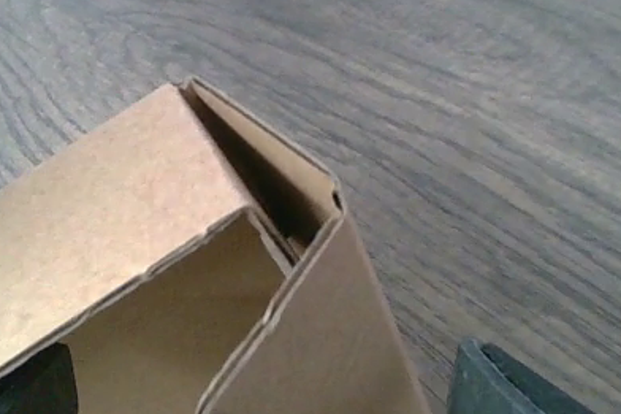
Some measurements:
(1) Need to align with the box at pixel (179, 245): what's my horizontal and vertical correction?
Solution: 0.9 centimeters to the left; 3.4 centimeters up.
